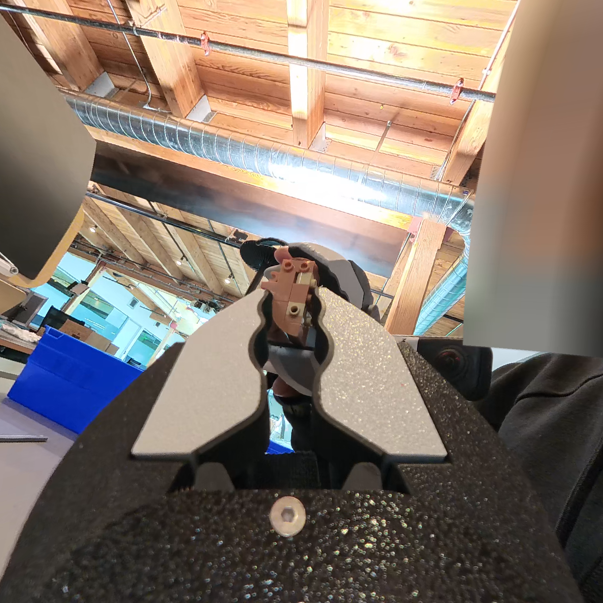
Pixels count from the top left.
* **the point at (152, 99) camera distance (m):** 3.23
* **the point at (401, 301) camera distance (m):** 2.11
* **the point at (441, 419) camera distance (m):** 0.07
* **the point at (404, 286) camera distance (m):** 2.17
